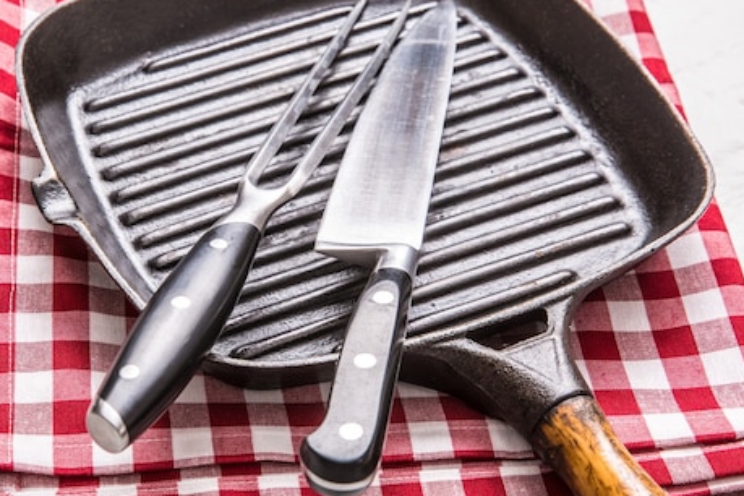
the black knife handle near <172, 334> width estimate: 29 mm.
the fork tine near <302, 96> vs the black knife handle near <172, 334> farther: The fork tine.
the cast iron grill pan near <305, 297> range from camera: 717 mm.
